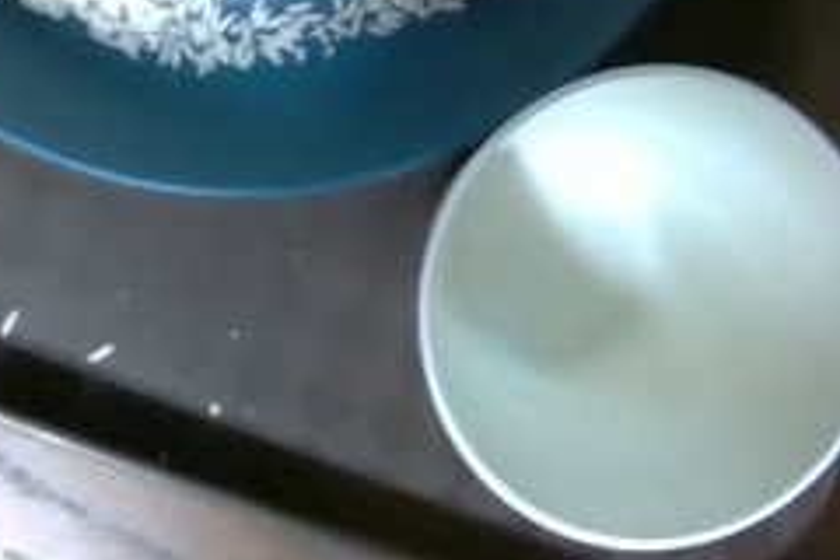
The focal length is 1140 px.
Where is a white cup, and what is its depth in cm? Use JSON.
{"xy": [656, 285], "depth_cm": 25.9}
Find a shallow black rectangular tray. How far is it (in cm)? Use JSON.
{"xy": [243, 292], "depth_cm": 26.3}
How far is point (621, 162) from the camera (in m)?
0.252
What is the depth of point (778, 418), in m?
0.196
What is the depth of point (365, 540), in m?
0.254
